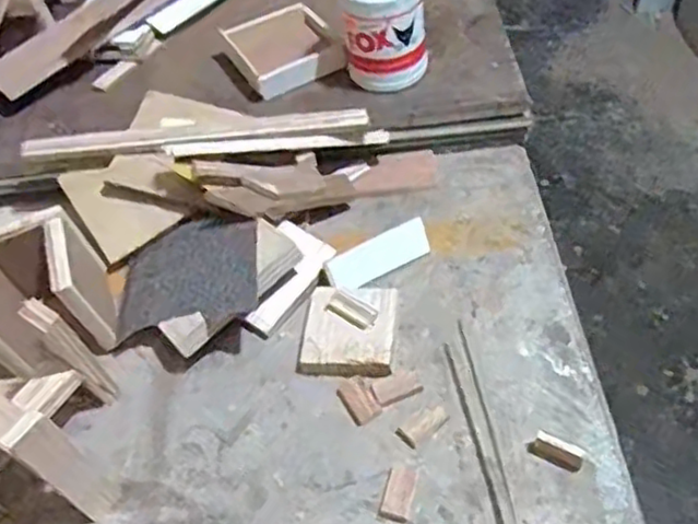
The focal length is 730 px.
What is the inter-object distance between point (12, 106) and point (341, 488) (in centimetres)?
50.9

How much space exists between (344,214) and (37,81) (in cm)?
34.5

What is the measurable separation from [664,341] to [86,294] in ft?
4.078

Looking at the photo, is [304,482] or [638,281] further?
[638,281]

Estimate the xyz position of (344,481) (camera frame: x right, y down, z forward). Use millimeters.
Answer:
(-3, 159, 526)

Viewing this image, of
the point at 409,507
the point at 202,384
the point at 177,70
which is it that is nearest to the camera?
the point at 409,507

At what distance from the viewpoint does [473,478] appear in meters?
0.515

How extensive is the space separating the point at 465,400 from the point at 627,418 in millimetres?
980

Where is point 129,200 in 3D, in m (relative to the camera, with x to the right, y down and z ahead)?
(-0.203, -0.057, 0.694)

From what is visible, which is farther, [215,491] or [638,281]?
[638,281]

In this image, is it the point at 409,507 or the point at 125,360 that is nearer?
the point at 409,507

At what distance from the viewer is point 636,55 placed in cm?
223.3

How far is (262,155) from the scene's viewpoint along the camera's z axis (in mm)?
672

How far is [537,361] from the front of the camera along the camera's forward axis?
573 mm

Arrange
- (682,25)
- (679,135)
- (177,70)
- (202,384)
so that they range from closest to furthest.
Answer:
(202,384) → (177,70) → (679,135) → (682,25)

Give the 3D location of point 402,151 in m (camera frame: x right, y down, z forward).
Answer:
(0.054, -0.111, 0.729)

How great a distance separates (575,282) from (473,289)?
1.081m

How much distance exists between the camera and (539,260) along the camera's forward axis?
0.632m

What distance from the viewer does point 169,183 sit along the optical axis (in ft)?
2.183

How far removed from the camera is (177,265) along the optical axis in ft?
2.099

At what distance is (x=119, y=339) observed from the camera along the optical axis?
622 millimetres

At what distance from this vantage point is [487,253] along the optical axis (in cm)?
64.7

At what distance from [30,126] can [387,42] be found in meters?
0.372
